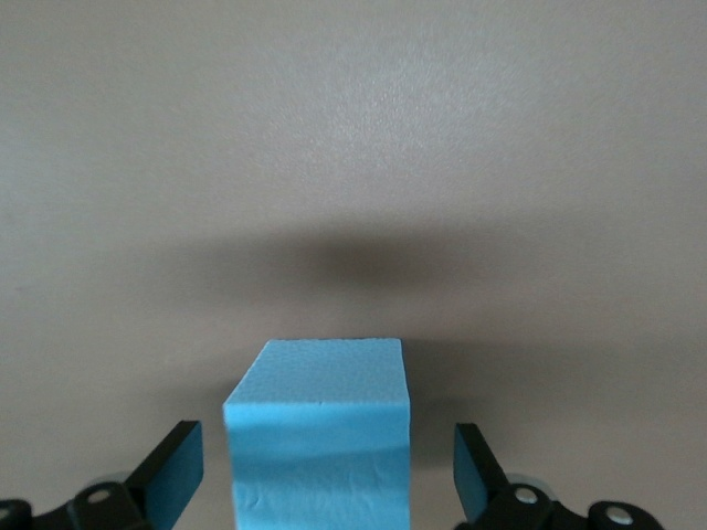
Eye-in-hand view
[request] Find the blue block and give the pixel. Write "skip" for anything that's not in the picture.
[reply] [320, 443]
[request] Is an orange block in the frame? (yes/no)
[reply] No.
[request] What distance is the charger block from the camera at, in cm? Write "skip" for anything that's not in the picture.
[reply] skip
